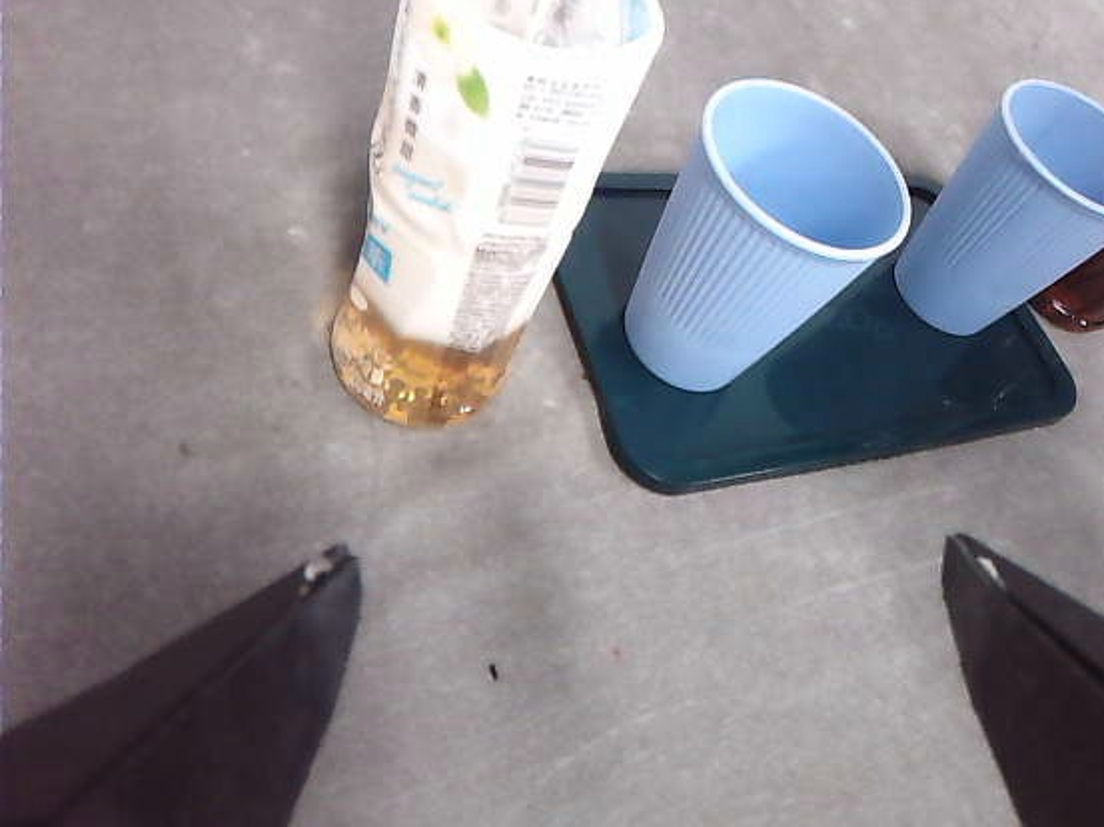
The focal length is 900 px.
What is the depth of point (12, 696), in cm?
24.1
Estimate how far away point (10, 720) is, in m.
0.238
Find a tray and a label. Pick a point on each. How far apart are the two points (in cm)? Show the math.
Tray: pixel (867, 382), depth ≈ 42.6 cm
Label: pixel (494, 128), depth ≈ 21.9 cm
Gap across the image ≈ 15.5 cm
Depth gap = 42.6 - 21.9 = 20.7 cm
Straight-line distance = √(gap across the image² + depth gap²) = √(15.5² + 20.7²) = 25.9 cm
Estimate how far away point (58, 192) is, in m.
0.327
